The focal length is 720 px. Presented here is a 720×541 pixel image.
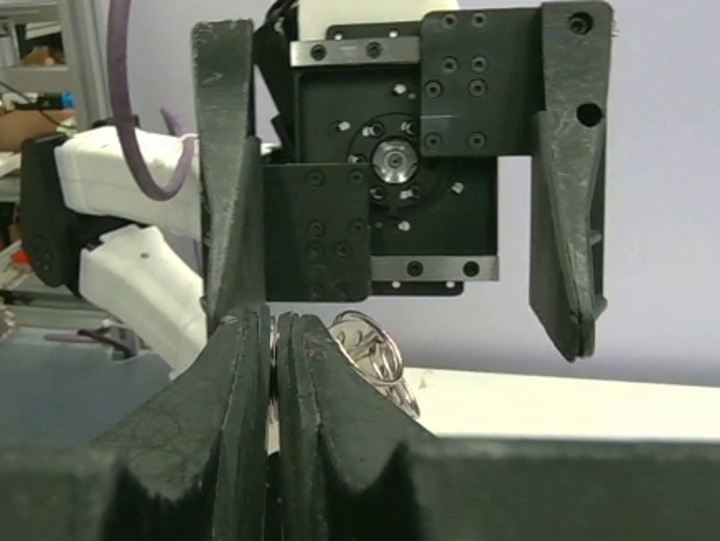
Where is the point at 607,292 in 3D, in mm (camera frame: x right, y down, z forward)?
(237, 21, 721)

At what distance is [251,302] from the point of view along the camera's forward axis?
0.675 ft

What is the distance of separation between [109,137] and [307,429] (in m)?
0.46

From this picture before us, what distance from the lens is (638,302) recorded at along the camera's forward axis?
2.368ft

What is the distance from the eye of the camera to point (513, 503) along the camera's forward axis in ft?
0.11

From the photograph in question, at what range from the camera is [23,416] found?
67.5cm

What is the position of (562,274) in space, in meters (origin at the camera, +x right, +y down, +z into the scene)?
(0.051, 0.001, 0.187)

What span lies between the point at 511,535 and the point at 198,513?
37 mm

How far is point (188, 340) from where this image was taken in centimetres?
49.4

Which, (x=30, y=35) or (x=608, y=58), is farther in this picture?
(x=30, y=35)

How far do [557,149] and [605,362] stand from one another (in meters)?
0.59

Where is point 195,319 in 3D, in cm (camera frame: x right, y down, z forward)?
(-11.7, 3.4, 49.7)

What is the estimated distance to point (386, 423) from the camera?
0.290 ft

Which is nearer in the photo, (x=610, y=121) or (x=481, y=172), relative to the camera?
(x=481, y=172)

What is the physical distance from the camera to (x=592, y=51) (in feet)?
0.74

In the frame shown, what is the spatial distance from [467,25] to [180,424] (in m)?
0.20

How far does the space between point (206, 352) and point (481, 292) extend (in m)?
0.64

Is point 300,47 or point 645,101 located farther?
point 645,101

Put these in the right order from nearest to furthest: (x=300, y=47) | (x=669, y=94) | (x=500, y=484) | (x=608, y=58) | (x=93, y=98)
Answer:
(x=500, y=484) < (x=608, y=58) < (x=300, y=47) < (x=669, y=94) < (x=93, y=98)

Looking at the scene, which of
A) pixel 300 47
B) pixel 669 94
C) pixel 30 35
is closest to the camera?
pixel 300 47

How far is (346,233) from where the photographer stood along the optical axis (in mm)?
252

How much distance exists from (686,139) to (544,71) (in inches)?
18.93

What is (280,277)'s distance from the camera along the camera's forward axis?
0.26 metres
